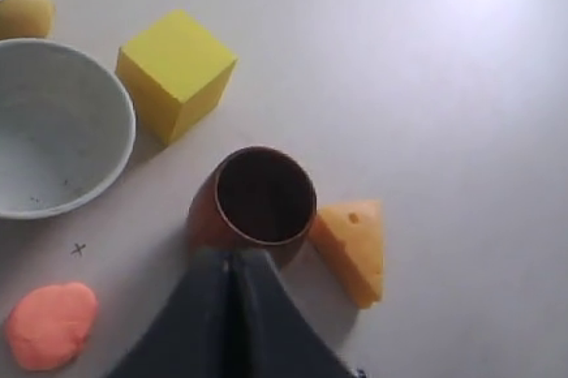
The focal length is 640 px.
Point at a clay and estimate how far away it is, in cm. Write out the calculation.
Position in the image: (51, 323)
Endpoints: (39, 287), (67, 362)
Apparent size = sqrt((67 - 39)^2 + (362 - 287)^2) = 80 px
Actual size ≈ 4.7 cm
Depth = focal length * actual size / apparent size = 640 * 4.7 / 80 = 37.6 cm
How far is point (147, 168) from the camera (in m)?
0.463
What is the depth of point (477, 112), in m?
0.572
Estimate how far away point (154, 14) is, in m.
0.539
